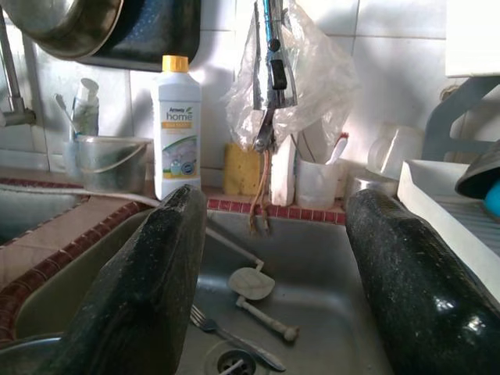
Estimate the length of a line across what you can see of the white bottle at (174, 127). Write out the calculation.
True size ≈ 7.2 cm
Edge pixels: (154, 127), (200, 127)
Size in the image = 200 − 154 = 46 px
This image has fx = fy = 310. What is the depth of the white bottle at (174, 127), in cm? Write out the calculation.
Distance = focal length × true size ÷ size in the image = 310 × 7.2 ÷ 46 = 48.5 cm
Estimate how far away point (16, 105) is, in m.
0.598
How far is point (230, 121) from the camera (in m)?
0.510
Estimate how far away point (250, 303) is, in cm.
52.0
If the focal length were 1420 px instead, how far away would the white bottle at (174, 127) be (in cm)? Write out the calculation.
Distance = focal length × true size ÷ size in the image = 1420 × 7.2 ÷ 46 = 222.3 cm
